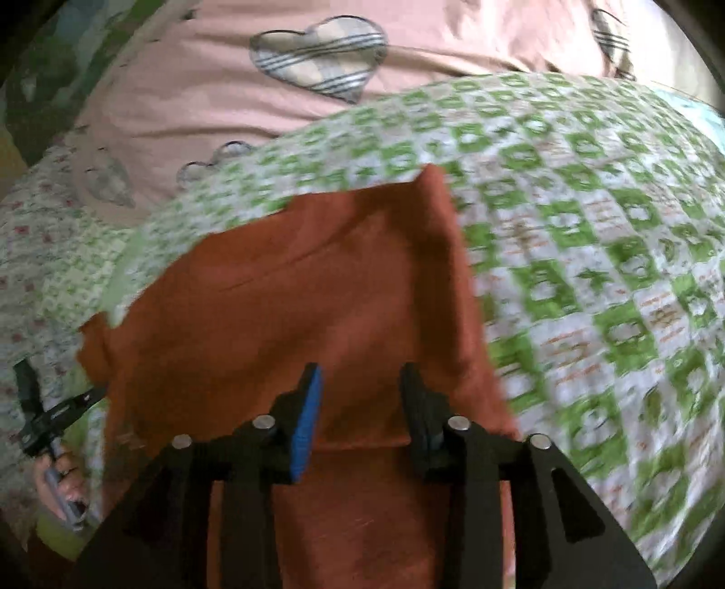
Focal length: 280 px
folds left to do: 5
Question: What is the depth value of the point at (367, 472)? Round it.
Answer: 0.13 m.

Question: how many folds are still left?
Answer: 5 folds left

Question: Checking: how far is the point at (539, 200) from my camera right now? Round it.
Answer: 0.18 m.

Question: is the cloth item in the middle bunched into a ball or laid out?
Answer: it's laid out mostly flat, with a few creases.

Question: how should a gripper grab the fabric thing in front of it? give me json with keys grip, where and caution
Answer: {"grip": "gentle pinch", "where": "a free edge or corner", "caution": "don't catch the bedding underneath"}

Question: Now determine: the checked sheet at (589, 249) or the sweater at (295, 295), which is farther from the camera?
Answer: The sweater.

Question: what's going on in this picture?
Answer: a rust-coloured piece of clothing lies on a green and white checked cover, with black gripper jaws in front of it, another gripper held by a hand at the left, and a pink fabric item with heart shapes behind.

